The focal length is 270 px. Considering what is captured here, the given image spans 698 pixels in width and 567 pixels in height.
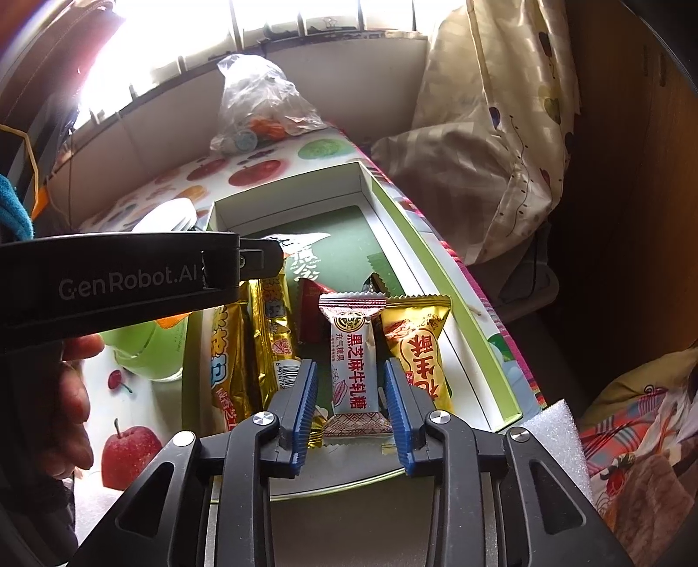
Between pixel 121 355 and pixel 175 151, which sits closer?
pixel 121 355

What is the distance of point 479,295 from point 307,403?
137 millimetres

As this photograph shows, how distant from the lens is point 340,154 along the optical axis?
34.2 cm

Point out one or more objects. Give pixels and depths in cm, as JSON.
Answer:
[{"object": "gold-and-red candy packet", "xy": [419, 345], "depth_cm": 12.3}, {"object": "white sesame nougat bar", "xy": [354, 371], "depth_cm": 12.1}, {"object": "small red packet", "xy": [312, 314], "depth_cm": 15.2}]

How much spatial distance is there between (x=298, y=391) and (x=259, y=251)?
62 millimetres

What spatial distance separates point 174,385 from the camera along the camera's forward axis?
0.151m

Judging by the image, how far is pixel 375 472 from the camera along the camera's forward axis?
109mm

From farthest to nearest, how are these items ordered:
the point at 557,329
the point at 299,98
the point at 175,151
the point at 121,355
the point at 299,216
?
the point at 557,329
the point at 175,151
the point at 299,98
the point at 299,216
the point at 121,355

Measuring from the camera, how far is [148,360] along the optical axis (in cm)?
12.7

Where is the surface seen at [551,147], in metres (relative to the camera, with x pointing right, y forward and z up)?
(0.376, 0.331, 0.277)

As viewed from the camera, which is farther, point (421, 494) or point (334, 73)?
point (334, 73)

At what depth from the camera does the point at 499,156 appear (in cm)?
41.2

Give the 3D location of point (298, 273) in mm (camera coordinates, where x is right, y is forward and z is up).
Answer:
(-37, 196, 17)

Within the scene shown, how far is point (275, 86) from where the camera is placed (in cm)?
33.0

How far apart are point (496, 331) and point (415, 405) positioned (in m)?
0.097

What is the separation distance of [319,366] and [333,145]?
356 mm

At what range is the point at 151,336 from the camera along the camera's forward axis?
0.124 metres

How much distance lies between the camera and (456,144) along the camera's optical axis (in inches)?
17.26
